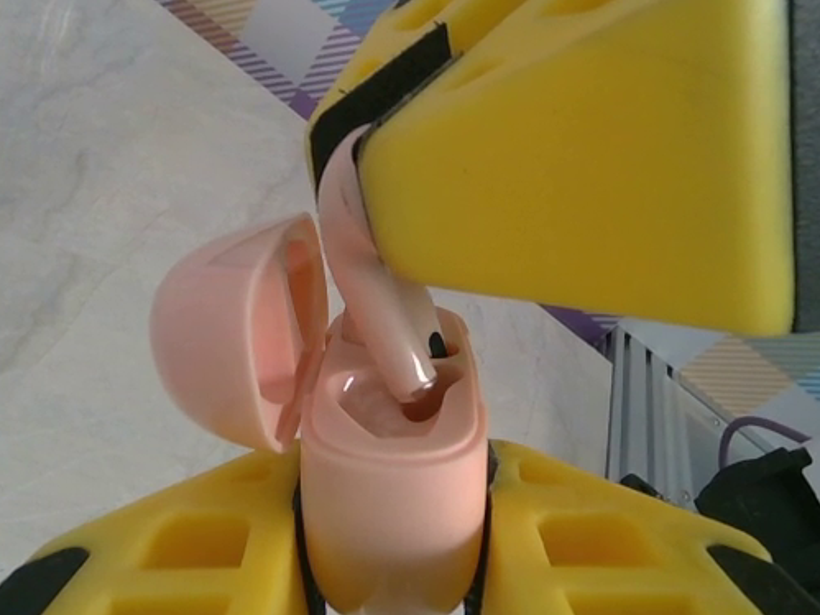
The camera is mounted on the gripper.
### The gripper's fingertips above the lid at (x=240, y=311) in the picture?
No.

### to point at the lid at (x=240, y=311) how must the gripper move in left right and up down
Slide 1.5cm to the left and 3.8cm up.

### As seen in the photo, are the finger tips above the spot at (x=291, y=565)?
Yes.

